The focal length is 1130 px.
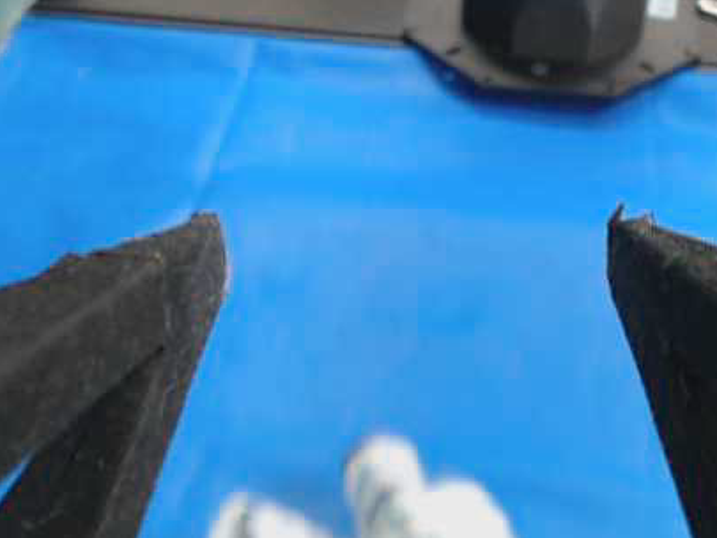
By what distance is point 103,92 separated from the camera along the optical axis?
0.741 metres

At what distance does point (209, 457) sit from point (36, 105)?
31.5 centimetres

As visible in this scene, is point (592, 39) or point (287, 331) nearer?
point (287, 331)

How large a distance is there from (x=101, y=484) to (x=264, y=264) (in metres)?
0.485

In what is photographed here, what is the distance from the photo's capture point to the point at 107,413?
14.0 cm

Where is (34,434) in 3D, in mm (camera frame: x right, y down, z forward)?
(-30, 15, 105)

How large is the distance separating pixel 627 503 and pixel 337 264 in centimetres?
20.3

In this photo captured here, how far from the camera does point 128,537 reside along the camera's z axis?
0.440ft

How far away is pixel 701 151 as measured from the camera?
0.694 metres

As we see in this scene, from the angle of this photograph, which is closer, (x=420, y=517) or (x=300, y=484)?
(x=420, y=517)

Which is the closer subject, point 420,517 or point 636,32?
point 420,517

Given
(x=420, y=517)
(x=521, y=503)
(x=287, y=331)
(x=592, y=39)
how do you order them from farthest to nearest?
(x=592, y=39) > (x=287, y=331) > (x=521, y=503) > (x=420, y=517)

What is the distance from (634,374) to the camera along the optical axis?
0.560 metres

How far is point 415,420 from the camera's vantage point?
0.539 meters

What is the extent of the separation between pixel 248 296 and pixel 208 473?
114 mm

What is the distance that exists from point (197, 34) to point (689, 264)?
0.702m

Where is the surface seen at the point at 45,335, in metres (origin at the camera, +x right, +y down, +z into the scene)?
(-0.030, 0.006, 0.111)

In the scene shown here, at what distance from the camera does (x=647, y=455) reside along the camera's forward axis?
1.717 feet

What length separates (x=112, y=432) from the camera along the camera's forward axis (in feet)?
0.454

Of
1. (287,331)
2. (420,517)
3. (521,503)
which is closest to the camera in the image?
(420,517)

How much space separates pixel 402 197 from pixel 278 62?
0.167 meters

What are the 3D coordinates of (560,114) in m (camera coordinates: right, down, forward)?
(0.131, -0.100, 0.724)

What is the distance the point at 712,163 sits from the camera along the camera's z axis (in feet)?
2.245
